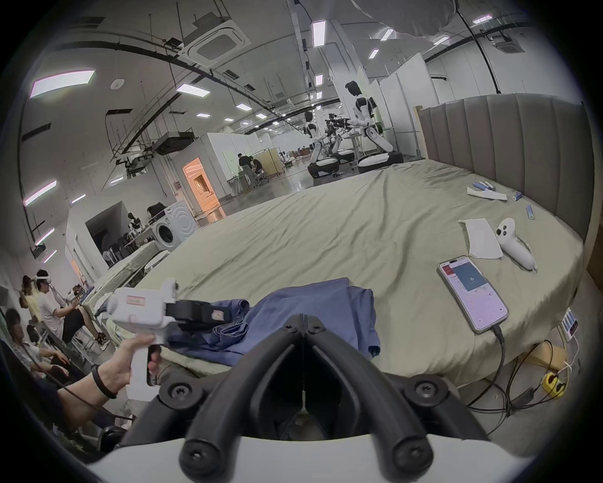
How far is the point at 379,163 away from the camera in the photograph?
7.438 ft

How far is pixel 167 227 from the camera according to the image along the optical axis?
2.457 meters

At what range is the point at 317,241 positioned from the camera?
50.5 centimetres

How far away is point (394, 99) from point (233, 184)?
21.798ft

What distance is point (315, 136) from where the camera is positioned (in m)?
3.521

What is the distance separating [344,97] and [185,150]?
22.410 ft

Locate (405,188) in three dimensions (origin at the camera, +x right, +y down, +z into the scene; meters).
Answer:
(0.428, -0.220, 0.633)

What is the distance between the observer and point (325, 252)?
449mm

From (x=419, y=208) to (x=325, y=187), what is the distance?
2.197ft

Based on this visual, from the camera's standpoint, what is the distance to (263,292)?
0.394 m

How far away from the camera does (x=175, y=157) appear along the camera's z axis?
6.317 meters

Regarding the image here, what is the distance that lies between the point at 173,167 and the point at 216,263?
349.52 inches

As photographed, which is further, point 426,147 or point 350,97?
point 350,97

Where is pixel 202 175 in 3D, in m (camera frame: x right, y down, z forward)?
(-4.411, -2.958, 6.833)

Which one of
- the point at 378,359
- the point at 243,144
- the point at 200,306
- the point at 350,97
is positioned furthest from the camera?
the point at 243,144

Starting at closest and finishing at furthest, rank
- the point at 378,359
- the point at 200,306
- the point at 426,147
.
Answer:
1. the point at 378,359
2. the point at 200,306
3. the point at 426,147

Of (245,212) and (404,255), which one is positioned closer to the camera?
(404,255)

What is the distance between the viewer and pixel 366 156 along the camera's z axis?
8.256ft

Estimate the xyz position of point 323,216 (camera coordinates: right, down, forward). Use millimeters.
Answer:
(82, -96, 664)

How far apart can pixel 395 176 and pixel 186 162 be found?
8627mm

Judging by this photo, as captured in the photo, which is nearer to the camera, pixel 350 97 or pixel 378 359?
pixel 378 359

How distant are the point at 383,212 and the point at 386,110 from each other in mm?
4380

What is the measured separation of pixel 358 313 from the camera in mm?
220
